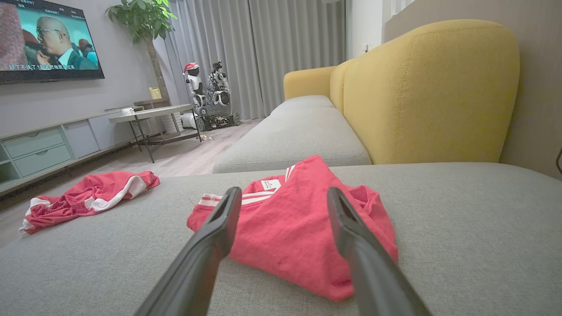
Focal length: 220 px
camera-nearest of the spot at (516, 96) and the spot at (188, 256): The spot at (188, 256)
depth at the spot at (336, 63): 345.4 centimeters
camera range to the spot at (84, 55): 225.2 centimeters
